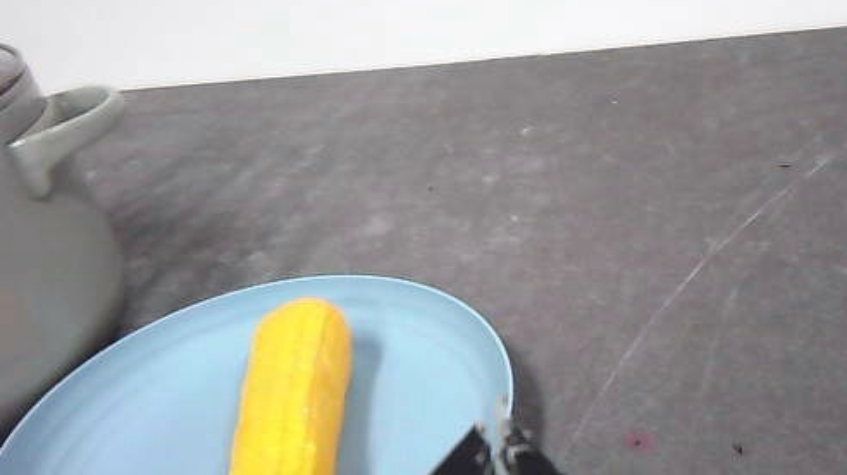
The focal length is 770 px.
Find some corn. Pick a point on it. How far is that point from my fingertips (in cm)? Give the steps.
Where the fingertips would meet: pixel (494, 443), depth ≈ 13.4 cm
Corn: pixel (300, 357), depth ≈ 30.4 cm
Forward = object depth − fingertip depth = 30.4 − 13.4 = 17.0 cm
Right of the fingertips ≈ -7.6 cm
Down from the fingertips ≈ -0.1 cm
Straight-line distance = √(forward² + right² + down²) = √(17.0² + (-7.6)² + (-0.1)²) = 18.6 cm
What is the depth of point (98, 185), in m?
0.594
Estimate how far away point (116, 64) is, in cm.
79.8
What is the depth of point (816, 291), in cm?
36.4
